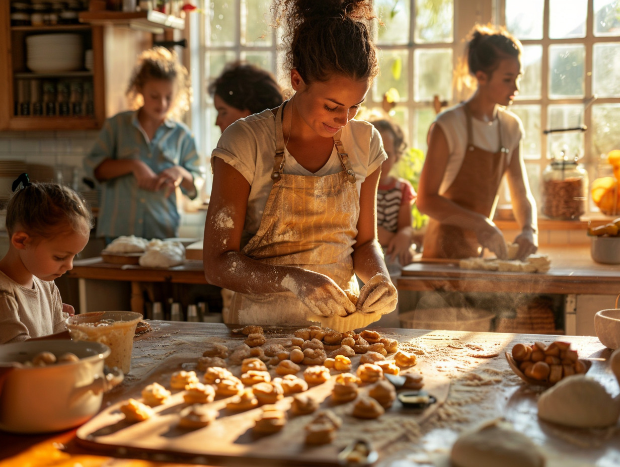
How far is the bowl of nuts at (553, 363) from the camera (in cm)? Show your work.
Edges: (508, 363), (590, 361)
True size ≈ 17.4 cm
Apparent size = sqrt((590 - 508)^2 + (363 - 361)^2) = 82 px
Focal length ≈ 610 px
Depth = focal length * true size / apparent size = 610 * 17.4 / 82 = 129.4 cm
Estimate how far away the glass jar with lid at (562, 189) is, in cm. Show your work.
Edges: (563, 151), (563, 219)
True size ≈ 40.7 cm
Apparent size = 219 - 151 = 68 px
Depth = focal length * true size / apparent size = 610 * 40.7 / 68 = 365.1 cm
